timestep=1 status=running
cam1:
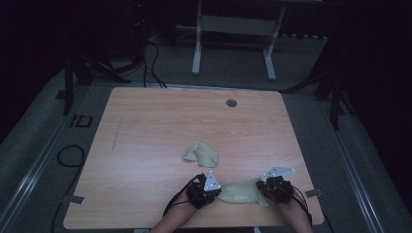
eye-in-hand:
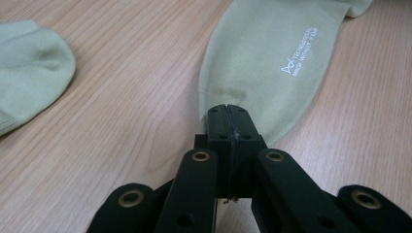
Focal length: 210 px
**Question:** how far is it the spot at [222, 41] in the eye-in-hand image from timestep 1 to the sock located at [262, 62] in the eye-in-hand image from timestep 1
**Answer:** ~27 mm

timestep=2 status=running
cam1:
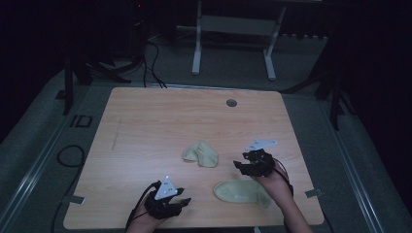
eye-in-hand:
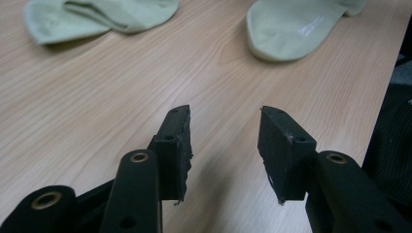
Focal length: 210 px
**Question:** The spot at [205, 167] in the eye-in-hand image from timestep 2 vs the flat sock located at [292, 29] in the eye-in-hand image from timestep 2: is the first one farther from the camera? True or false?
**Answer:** false

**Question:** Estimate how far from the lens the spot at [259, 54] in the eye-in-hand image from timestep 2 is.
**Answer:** ~182 mm

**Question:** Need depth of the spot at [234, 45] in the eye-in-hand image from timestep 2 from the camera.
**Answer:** ~193 mm

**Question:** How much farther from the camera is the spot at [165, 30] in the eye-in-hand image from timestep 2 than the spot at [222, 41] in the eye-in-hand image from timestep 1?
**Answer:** 69 mm

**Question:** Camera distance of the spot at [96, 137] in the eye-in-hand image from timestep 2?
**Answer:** ~132 mm

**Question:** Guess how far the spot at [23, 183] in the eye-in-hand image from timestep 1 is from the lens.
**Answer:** ~100 mm

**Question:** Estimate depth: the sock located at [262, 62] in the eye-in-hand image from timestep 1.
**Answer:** ~123 mm

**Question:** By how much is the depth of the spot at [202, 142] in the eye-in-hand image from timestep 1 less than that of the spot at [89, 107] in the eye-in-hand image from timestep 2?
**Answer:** 57 mm

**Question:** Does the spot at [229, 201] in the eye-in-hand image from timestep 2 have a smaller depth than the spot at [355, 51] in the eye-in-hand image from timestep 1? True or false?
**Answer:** true

